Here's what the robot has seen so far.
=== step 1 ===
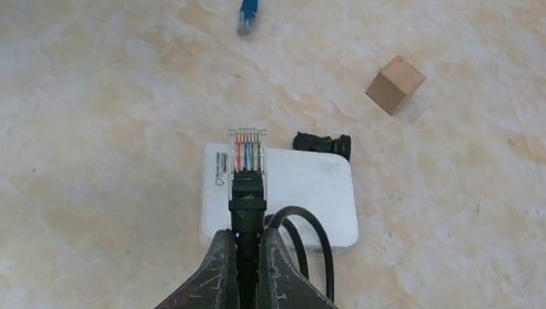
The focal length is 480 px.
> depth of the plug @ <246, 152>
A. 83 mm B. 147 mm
B. 147 mm
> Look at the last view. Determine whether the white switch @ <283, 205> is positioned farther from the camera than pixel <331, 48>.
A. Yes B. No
B. No
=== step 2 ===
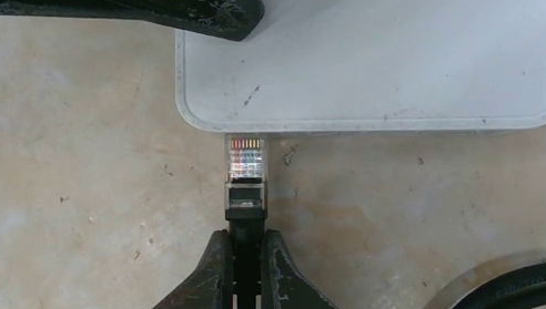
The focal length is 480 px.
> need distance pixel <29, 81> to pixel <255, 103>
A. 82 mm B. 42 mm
A. 82 mm
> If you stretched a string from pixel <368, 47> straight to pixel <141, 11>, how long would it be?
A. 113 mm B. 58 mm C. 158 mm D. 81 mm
B. 58 mm
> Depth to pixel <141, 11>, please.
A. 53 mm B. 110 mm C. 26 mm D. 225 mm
B. 110 mm
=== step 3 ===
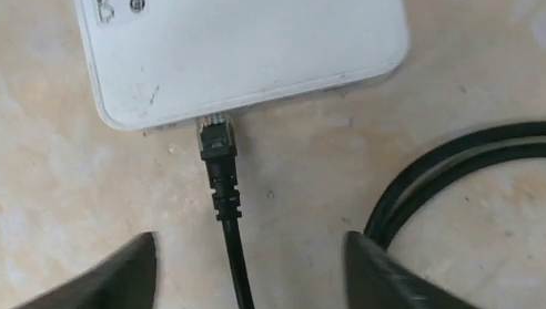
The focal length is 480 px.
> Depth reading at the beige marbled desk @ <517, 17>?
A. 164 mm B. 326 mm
A. 164 mm
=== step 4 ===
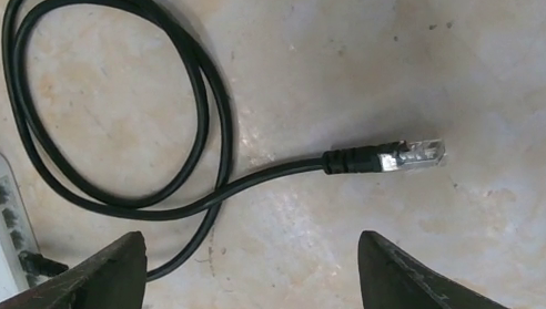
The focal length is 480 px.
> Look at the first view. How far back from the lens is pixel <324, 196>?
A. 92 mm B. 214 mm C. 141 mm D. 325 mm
D. 325 mm
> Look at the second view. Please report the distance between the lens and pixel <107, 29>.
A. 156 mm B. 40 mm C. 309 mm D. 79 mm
A. 156 mm
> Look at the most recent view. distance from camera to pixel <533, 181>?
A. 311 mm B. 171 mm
B. 171 mm
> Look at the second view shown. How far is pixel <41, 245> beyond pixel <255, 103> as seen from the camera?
27 mm
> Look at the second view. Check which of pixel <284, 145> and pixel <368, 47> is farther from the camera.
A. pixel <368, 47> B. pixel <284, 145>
B. pixel <284, 145>
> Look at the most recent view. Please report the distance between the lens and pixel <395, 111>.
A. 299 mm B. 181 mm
B. 181 mm
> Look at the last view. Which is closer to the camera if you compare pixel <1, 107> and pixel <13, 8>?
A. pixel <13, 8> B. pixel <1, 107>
A. pixel <13, 8>
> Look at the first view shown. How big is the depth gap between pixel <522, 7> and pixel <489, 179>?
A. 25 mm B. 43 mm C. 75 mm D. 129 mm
D. 129 mm
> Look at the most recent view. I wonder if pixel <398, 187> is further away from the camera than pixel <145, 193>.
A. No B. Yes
A. No
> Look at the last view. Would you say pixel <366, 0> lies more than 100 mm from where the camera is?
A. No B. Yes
B. Yes
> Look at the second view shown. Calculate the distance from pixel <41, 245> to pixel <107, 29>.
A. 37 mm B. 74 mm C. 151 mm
B. 74 mm
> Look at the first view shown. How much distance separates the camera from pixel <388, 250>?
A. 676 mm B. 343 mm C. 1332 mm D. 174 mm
B. 343 mm
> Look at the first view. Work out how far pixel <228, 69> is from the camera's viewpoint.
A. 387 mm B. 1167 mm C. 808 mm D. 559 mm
A. 387 mm
